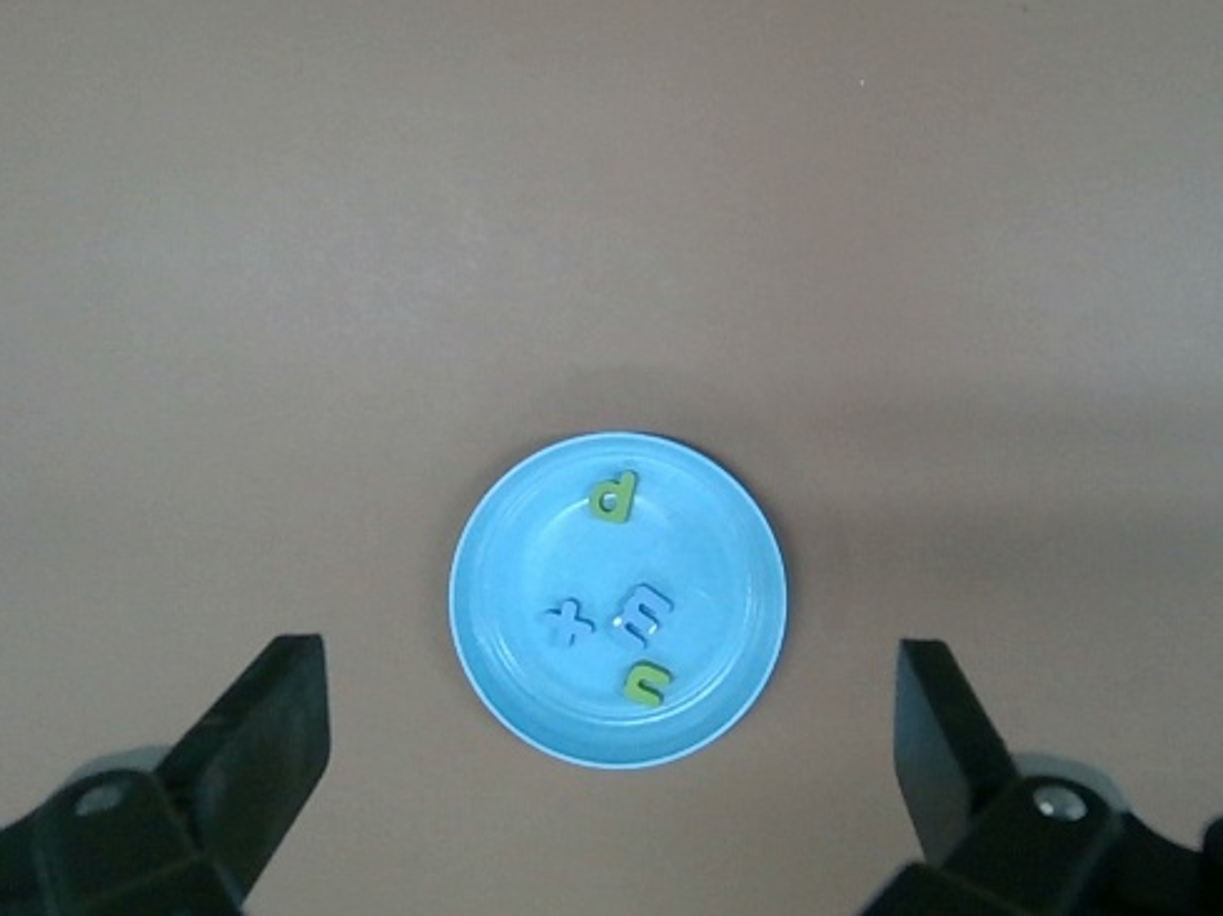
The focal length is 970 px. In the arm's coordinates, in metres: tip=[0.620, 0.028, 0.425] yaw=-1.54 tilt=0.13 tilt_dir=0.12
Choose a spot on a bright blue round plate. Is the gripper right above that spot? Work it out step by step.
Bright blue round plate: at (617, 590)
Spot straight below the gripper: (665, 461)
Offset right in the picture: about -0.031 m
Offset up in the picture: about -0.079 m
Picture right, in the arm's axes = (cos(yaw), sin(yaw)) = (cos(-1.54), sin(-1.54)) = (0.031, -1.000)
Picture up, in the arm's axes = (-sin(yaw), cos(yaw)) = (1.000, 0.031)
Move = offset right * picture right + offset up * picture up = -0.031 * (0.031, -1.000) + (-0.079) * (1.000, 0.031) = (-0.080, 0.029) m
New position = tip + move = (0.620, 0.028) + (-0.080, 0.029) = (0.540, 0.057) m
Length of the move = sqrt((-0.080)^2 + 0.029^2) = 0.085 m
Lined up (within 0.02 m)? 0.085 >= 0.02, so no
